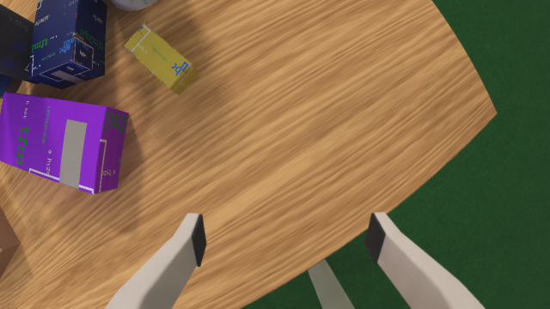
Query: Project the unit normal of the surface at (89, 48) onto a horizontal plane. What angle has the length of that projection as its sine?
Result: about 90°
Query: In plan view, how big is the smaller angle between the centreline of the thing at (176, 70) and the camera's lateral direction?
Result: about 42°
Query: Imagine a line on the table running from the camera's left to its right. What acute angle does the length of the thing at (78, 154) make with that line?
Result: about 11°
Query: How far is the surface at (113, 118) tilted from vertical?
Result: about 0°
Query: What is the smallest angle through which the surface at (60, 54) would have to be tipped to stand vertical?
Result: about 90°
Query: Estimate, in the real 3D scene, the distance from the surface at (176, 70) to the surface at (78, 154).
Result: about 95 mm
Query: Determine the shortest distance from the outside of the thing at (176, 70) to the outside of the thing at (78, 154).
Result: about 39 mm
